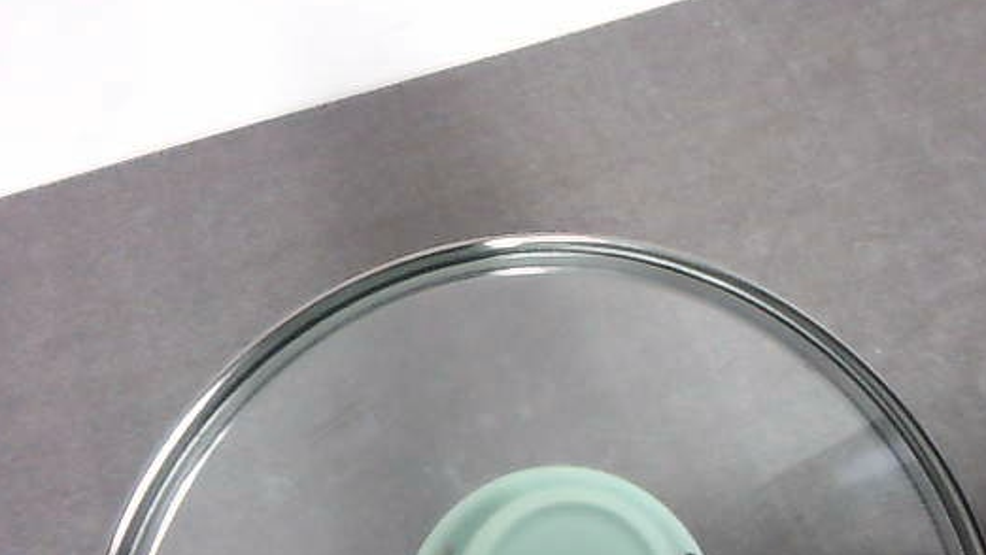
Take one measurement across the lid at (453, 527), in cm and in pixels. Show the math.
True size ≈ 15.3 cm
Edges: (116, 533), (971, 519)
Size in the image = √((971 − 116)² + (533 − 519)²) = 855 px
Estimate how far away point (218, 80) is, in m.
0.442
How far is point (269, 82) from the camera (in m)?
0.453
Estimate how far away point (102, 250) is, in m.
0.432
